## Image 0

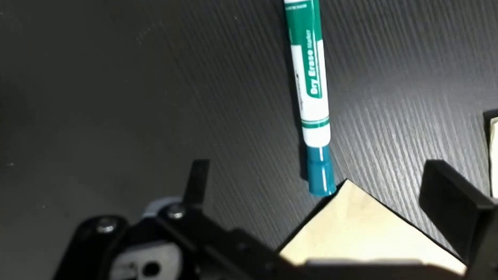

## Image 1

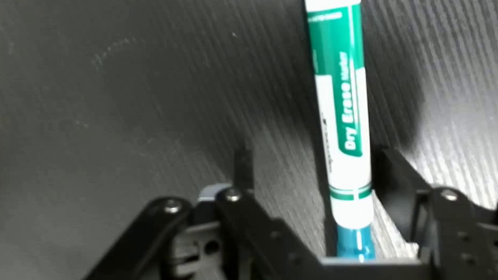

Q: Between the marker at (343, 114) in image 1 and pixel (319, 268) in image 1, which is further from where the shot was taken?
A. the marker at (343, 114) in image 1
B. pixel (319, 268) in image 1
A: A.
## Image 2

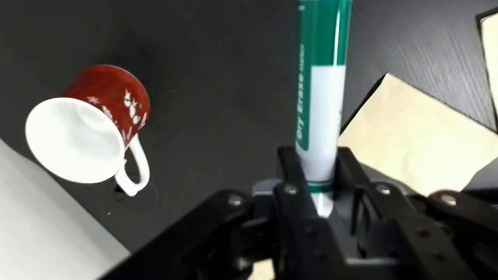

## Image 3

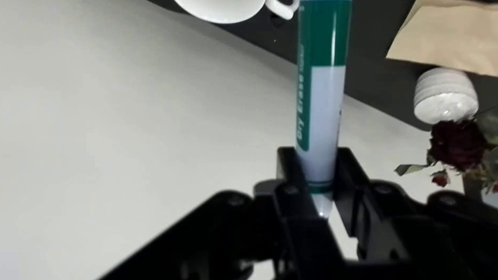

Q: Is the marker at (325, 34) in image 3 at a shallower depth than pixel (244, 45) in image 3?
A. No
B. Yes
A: B.
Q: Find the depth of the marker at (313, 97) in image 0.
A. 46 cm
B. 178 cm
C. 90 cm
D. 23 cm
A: D.
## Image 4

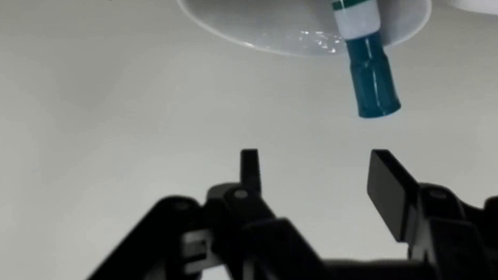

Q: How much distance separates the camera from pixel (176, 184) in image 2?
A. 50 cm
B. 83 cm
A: A.
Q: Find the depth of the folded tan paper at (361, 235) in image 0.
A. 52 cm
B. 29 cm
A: B.
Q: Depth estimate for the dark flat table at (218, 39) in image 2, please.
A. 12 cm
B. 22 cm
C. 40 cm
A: C.
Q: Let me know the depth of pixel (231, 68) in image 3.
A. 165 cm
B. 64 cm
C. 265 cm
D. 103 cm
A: B.
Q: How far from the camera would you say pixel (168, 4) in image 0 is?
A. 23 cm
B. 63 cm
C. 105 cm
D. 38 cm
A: A.
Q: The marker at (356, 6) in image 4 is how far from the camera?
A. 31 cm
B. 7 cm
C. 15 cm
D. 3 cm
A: C.
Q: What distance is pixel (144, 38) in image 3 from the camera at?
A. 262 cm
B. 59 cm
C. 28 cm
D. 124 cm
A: B.
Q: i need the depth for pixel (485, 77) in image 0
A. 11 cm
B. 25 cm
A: B.
